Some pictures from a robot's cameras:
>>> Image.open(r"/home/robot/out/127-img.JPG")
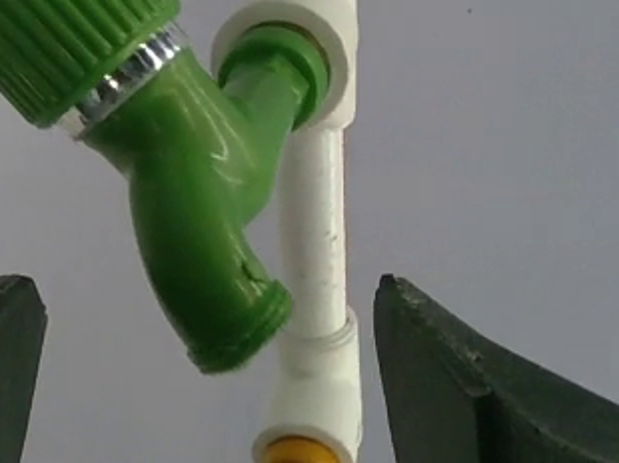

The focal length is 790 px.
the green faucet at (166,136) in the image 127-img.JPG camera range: 136 mm
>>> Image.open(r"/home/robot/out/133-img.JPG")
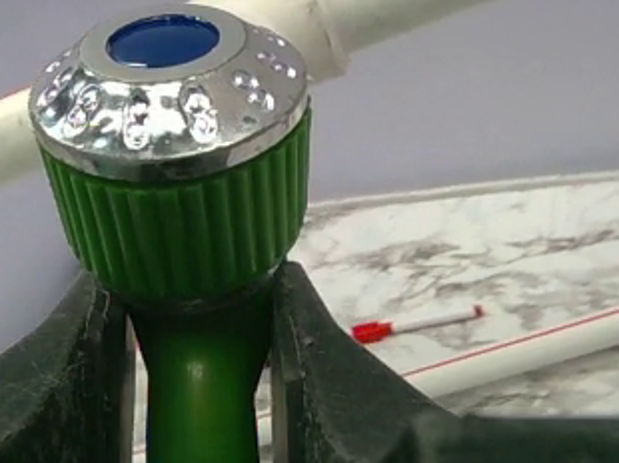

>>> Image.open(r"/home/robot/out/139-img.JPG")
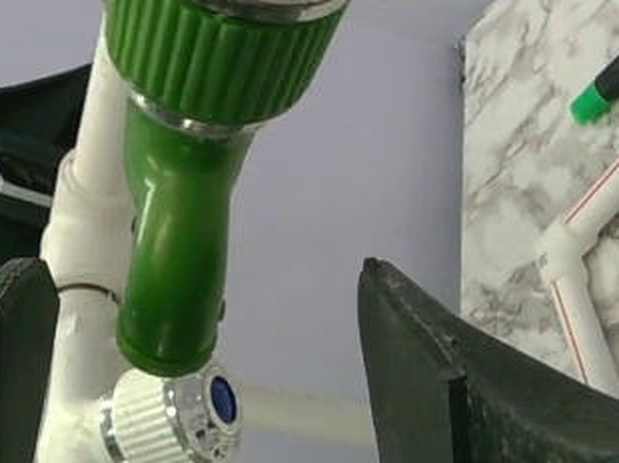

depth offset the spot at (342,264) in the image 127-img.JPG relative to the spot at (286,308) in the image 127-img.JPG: 148 mm
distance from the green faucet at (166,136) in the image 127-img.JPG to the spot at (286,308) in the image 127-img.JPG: 36 mm
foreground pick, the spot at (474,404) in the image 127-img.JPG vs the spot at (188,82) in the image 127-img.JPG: the spot at (474,404) in the image 127-img.JPG
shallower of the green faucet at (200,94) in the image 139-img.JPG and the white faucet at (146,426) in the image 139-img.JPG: the green faucet
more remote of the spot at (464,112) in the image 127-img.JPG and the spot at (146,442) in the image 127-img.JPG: the spot at (146,442) in the image 127-img.JPG
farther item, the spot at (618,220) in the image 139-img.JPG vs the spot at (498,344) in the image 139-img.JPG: the spot at (618,220) in the image 139-img.JPG
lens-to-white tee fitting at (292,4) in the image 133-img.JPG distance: 196 mm
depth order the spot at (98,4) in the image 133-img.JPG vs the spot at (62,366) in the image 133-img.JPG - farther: the spot at (98,4) in the image 133-img.JPG
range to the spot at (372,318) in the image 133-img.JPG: 674 mm
